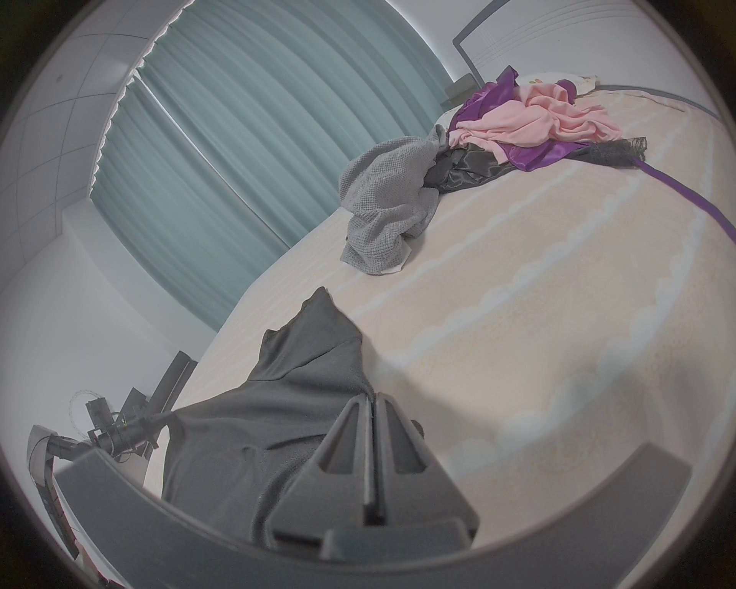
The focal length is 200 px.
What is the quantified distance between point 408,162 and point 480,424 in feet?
0.954

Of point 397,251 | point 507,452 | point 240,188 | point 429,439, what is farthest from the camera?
point 240,188

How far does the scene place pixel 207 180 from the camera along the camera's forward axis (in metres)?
1.191

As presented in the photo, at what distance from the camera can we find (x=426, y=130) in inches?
43.78

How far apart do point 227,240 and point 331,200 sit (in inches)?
39.66

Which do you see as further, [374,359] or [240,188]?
[240,188]

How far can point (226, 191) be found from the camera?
4.160 ft

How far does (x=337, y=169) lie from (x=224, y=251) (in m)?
1.262

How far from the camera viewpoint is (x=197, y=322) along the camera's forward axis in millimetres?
2044

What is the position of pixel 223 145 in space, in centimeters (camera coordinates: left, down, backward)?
(107.1, -110.1, -104.6)

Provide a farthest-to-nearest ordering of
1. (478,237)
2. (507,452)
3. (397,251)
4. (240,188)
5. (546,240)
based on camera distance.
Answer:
(240,188)
(397,251)
(478,237)
(546,240)
(507,452)

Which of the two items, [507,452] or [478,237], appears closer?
[507,452]

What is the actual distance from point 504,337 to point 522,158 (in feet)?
0.860

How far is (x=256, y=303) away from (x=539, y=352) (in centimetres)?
75.2

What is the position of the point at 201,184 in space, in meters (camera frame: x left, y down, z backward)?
(1.369, -0.905, -1.194)

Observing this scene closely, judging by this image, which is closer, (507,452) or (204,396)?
(507,452)

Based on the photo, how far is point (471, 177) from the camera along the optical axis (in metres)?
0.248

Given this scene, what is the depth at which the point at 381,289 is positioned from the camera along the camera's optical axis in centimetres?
21.4

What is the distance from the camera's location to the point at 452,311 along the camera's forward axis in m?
0.137

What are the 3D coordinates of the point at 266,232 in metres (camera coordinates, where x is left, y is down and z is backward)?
(0.829, -0.512, -1.482)

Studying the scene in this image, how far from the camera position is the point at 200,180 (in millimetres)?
1178

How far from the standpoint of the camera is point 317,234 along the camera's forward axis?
2.763 ft

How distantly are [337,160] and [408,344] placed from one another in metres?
1.445
